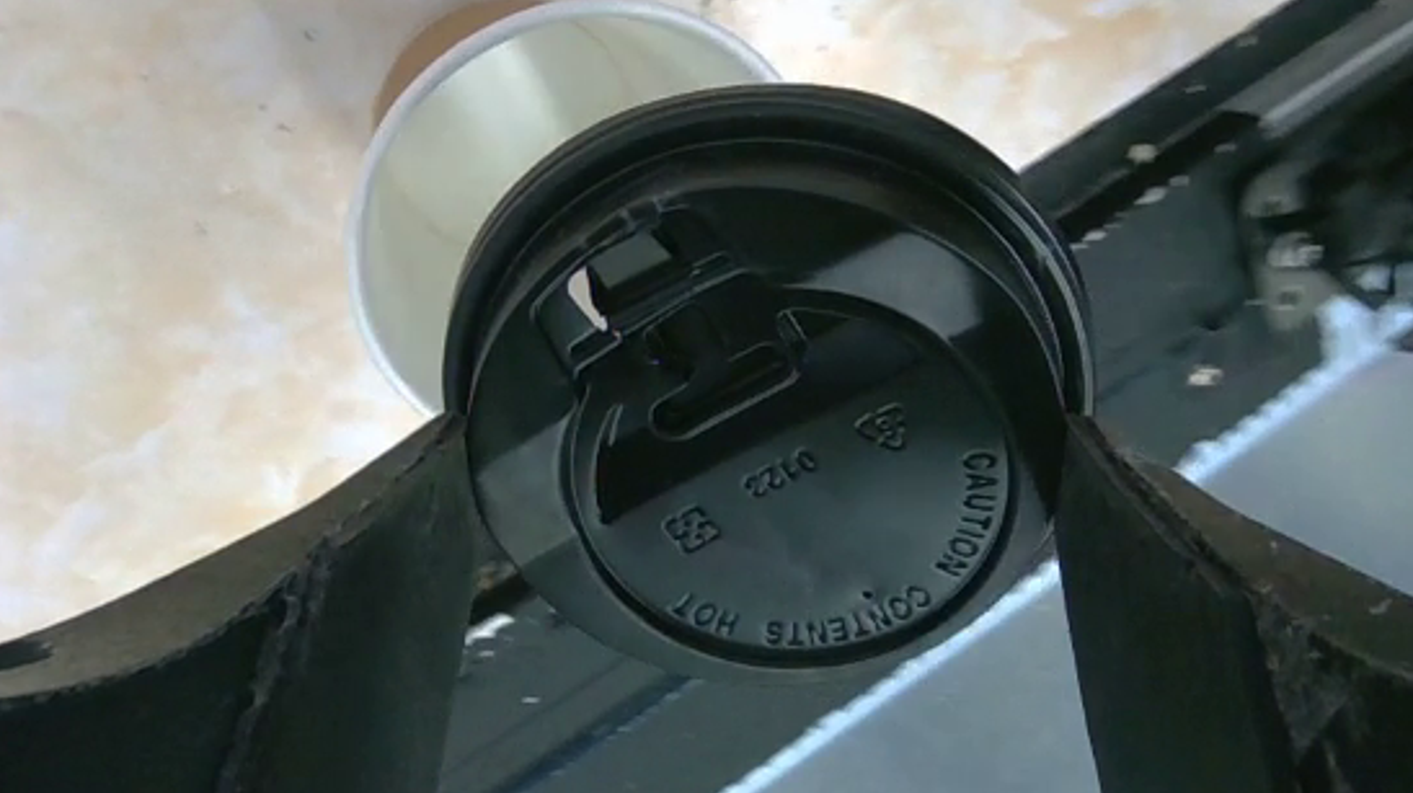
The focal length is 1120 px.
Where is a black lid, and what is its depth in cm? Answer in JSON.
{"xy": [771, 326], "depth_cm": 13.3}
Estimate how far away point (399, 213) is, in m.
0.181
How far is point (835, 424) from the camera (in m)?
0.139
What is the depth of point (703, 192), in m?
0.128
